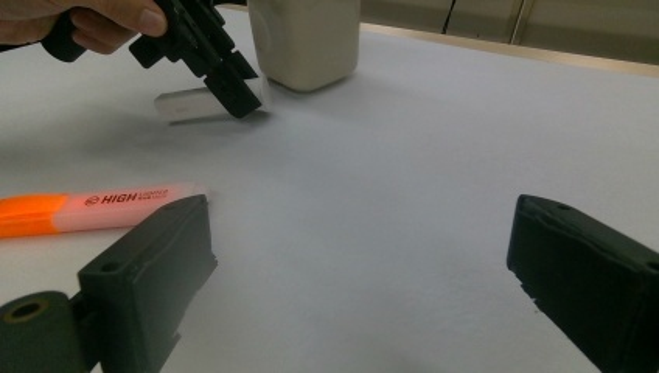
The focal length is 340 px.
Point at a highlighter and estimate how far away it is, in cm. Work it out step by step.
Pixel: (58, 213)
Opposite edges: (101, 192), (104, 228)
Apparent span = √((104 − 101)² + (228 − 192)²) = 36 px
True span ≈ 2.1 cm
Distance from the camera = focal length × true span ÷ apparent span = 340 × 2.1 ÷ 36 = 19.8 cm
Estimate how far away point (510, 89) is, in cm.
30.8
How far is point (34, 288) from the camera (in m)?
0.169
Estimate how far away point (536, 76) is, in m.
0.325
